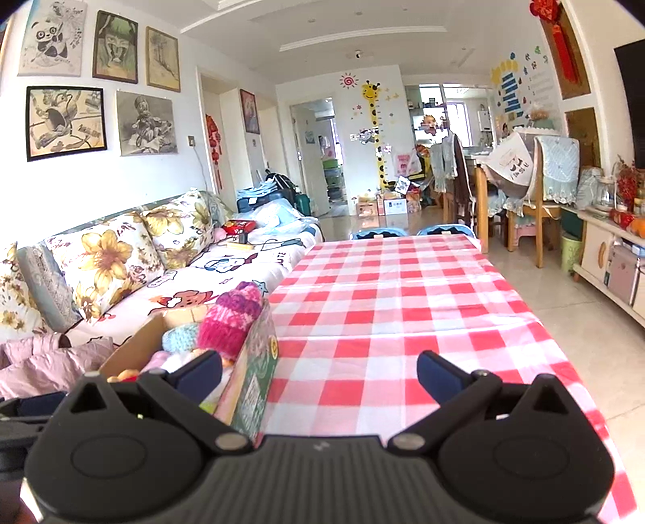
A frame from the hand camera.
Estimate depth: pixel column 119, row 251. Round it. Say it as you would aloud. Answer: one hundred one centimetres
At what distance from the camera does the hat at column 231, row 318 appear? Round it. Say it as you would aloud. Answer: thirty-four centimetres
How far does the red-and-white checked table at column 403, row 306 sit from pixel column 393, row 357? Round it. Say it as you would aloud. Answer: seventeen centimetres
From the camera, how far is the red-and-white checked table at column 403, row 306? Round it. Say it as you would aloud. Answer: fifty-seven centimetres
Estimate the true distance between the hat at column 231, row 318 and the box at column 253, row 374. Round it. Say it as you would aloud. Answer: seven centimetres
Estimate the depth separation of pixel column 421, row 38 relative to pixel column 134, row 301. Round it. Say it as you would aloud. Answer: one hundred forty-four centimetres
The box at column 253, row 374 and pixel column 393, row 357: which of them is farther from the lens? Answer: pixel column 393, row 357
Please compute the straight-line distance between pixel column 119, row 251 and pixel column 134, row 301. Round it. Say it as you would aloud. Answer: twenty-two centimetres
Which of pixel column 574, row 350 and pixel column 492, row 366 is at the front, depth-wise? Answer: pixel column 492, row 366
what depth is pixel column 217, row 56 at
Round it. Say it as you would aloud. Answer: two hundred seventeen centimetres
